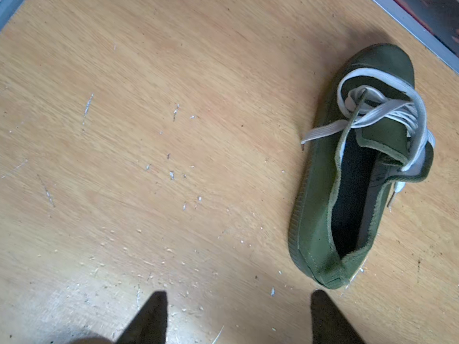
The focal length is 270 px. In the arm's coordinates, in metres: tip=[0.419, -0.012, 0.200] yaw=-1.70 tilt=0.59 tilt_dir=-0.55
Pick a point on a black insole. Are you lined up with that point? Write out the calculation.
Black insole: at (359, 157)
Where the gripper would land: (184, 215)
Offset right in the image ≈ 0.169 m
Offset up in the image ≈ 0.055 m
Image right, in the arm's axes = (cos(yaw), sin(yaw)) = (cos(-1.70), sin(-1.70)) = (-0.129, -0.992)
Image up, in the arm's axes = (-sin(yaw), cos(yaw)) = (0.992, -0.129)
Move = offset right × image right + offset up × image up = 0.169 × (-0.129, -0.992) + 0.055 × (0.992, -0.129) = (0.033, -0.175) m
Goal = tip + move = (0.419, -0.012) + (0.033, -0.175) = (0.452, -0.187) m
Distance to move = √(0.033² + (-0.175)²) = 0.178 m
Lined up (within 0.02 m)? 0.178 ≥ 0.02, so no
